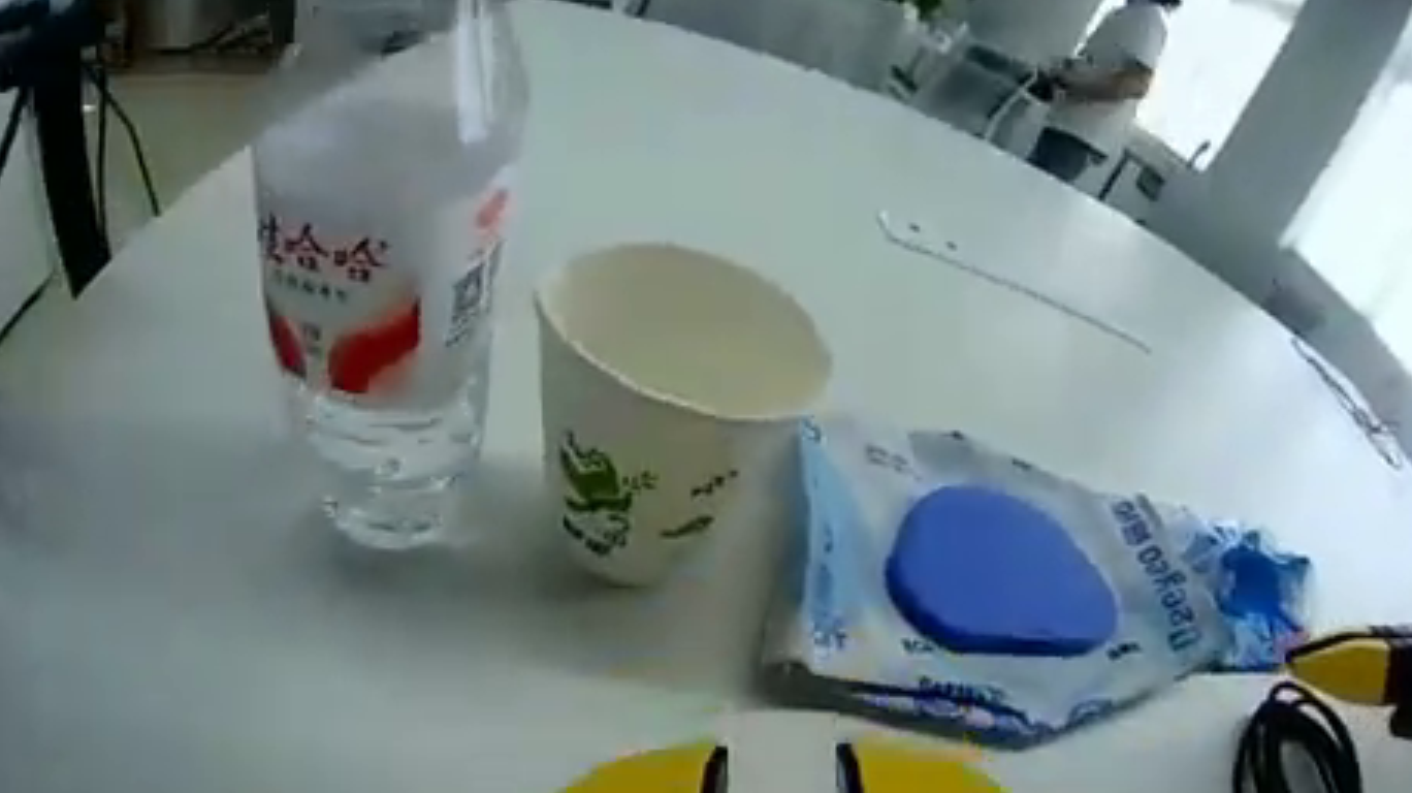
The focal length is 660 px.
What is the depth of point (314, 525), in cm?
15.8
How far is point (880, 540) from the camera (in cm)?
22.7
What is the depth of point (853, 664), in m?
0.185
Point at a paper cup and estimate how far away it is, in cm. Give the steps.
Pixel: (679, 357)
Edge pixels: (552, 494), (743, 270)
Apparent size = sqrt((743 - 552)^2 + (494 - 270)^2) = 294 px
True size ≈ 8.1 cm
Depth = focal length * true size / apparent size = 660 * 8.1 / 294 = 18.2 cm
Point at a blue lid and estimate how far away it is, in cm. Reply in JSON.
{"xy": [989, 574], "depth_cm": 23.5}
